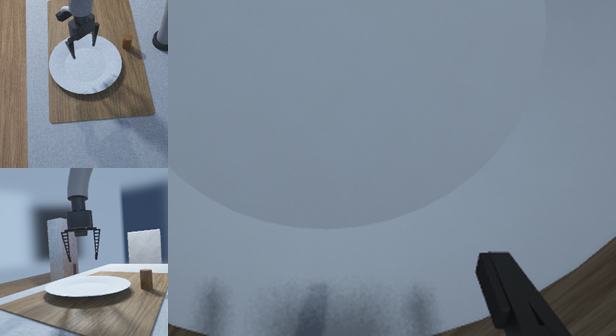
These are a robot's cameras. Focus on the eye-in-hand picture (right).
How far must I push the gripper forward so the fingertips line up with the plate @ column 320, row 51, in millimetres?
87 mm
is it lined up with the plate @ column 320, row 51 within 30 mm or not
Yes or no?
yes
